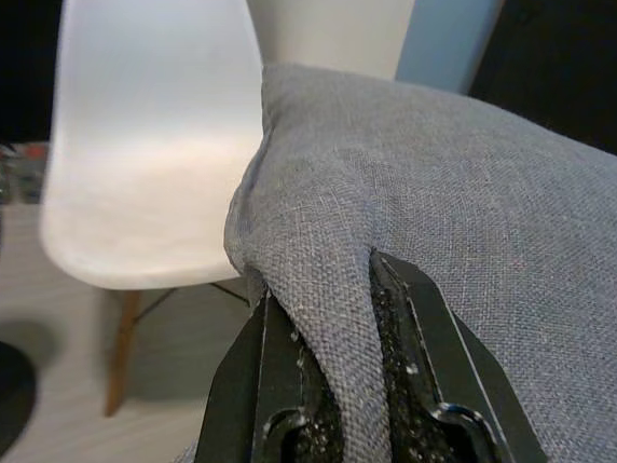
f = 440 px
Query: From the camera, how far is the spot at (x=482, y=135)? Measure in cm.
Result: The depth is 17.3 cm.
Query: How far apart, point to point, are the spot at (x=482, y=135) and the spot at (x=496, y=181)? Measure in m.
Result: About 0.040 m.
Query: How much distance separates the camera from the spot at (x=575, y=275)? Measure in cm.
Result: Close to 11.6 cm.
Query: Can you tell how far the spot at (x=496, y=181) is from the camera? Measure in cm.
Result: 14.1 cm, roughly.
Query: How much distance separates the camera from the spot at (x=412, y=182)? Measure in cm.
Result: It's about 13.6 cm away.
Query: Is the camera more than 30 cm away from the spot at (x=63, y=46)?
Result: yes
